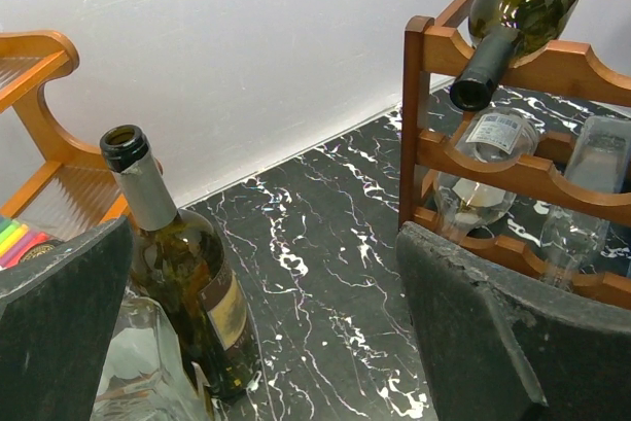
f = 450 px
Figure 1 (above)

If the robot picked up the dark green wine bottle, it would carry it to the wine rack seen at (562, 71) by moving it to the right in the frame.
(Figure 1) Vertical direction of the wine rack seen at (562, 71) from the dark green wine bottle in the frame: up
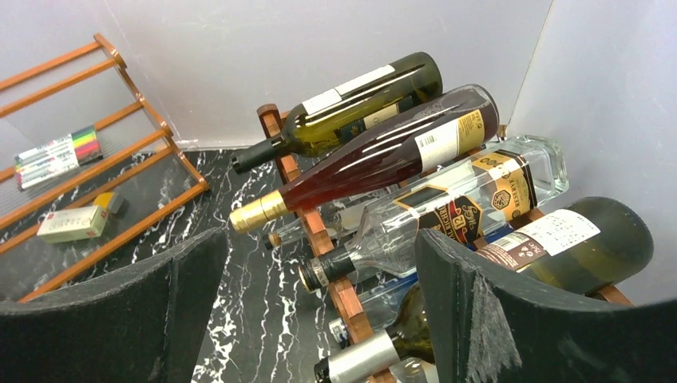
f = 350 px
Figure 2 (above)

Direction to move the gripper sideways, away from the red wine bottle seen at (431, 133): left.
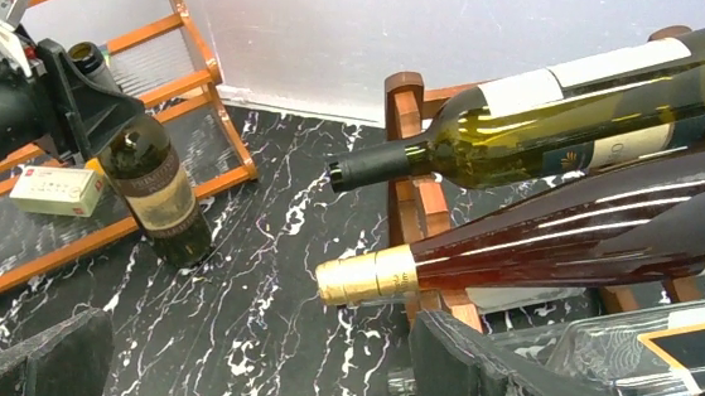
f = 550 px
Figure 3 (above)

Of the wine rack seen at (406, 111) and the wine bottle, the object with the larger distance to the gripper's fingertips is the wine bottle.
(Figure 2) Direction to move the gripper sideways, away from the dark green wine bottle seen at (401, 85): left.
